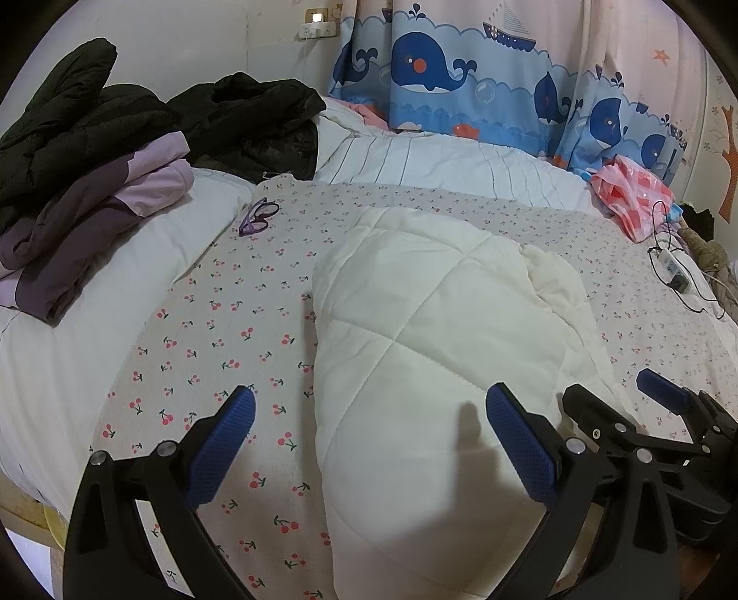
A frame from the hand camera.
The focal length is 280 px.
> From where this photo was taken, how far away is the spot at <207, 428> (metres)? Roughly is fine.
around 0.08 meters
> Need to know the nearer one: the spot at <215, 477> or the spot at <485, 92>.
the spot at <215, 477>
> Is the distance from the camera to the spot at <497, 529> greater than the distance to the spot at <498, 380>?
no
